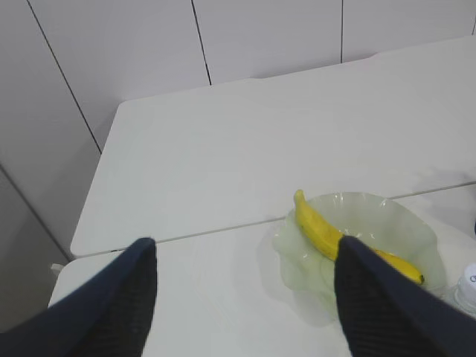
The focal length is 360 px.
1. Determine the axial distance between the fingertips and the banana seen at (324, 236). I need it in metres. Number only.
0.370
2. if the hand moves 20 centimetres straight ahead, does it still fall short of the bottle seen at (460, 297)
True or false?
false
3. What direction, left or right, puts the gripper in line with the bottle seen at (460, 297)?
right
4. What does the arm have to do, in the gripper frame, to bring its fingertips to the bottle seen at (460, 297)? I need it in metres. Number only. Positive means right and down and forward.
(0.187, 0.146, 0.155)
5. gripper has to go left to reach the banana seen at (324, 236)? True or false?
false
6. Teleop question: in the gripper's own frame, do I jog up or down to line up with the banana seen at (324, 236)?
down
